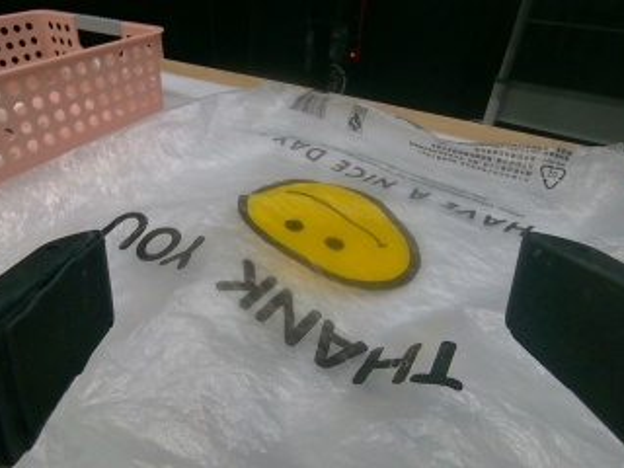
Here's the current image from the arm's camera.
Is it the case that the spot at column 90, row 316 is closer to the camera than the spot at column 420, row 174? True or false?
Answer:
True.
What's the range from the camera to the spot at column 168, row 350? A rough figure will do.
Answer:
19 cm.
Estimate the camera's range to the spot at column 502, row 170. A rough figure will do.
Answer:
31 cm.
Please determine whether the spot at column 398, row 67 is closer to the camera than the spot at column 560, row 322. True or false?
Answer:
False.
I want to know how far the spot at column 420, row 174 is from the spot at column 560, row 322. A rough figure will do.
Answer:
25 cm.
